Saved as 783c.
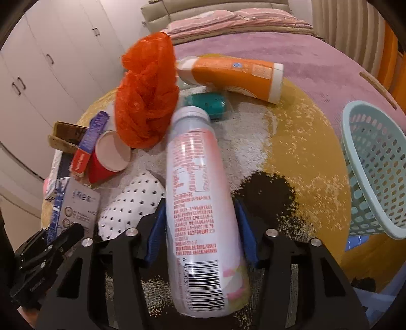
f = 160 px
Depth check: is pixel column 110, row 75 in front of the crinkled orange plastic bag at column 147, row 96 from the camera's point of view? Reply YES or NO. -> NO
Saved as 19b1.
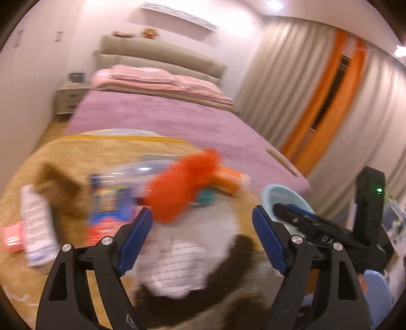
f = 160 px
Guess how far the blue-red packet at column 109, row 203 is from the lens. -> 17.3 centimeters from the camera.
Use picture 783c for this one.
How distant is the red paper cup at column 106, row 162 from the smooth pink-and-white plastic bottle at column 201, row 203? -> Around 14.4 centimeters.
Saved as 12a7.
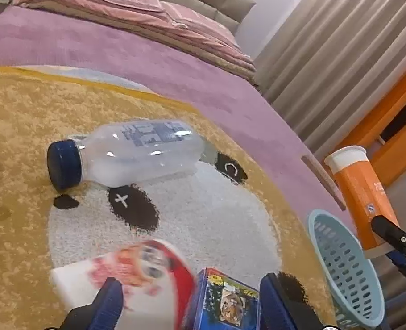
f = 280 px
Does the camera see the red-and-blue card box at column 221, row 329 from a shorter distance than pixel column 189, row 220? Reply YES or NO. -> YES
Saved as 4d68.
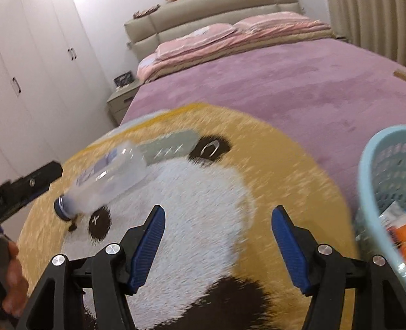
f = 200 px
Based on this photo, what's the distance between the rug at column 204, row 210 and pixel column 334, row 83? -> Somewhere around 81.5 centimeters.
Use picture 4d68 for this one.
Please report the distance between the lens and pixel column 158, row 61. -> Somewhere near 140.4 centimeters.
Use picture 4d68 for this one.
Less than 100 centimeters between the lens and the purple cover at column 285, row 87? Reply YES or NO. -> YES
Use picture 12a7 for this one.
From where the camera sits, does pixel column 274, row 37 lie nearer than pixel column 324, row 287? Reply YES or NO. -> NO
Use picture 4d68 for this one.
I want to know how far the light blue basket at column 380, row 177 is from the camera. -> Maybe 24.2 centimeters.
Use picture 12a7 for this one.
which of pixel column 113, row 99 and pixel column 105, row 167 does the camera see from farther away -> Pixel column 113, row 99.
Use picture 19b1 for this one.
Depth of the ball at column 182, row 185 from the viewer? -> It's 20.9 centimeters away.
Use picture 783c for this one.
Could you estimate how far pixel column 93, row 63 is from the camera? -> 109.7 centimeters, roughly.
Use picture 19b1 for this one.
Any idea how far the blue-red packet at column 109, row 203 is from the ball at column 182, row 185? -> Looks like 10.3 centimeters.
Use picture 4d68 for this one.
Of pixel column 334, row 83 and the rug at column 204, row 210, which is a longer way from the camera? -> Farther: pixel column 334, row 83
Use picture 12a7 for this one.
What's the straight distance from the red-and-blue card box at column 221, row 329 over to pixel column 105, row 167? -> 16.1 centimeters
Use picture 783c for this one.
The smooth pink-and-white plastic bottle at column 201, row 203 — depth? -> 9.7 centimeters, roughly.
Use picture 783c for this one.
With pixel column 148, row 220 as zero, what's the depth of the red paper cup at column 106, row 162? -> Close to 8.0 centimeters.
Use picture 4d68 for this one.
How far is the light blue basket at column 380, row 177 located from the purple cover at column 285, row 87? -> About 60.9 centimeters apart.
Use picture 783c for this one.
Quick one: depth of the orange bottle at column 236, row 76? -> Around 15.0 centimeters.
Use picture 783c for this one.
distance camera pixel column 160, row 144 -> Its depth is about 19.2 centimeters.
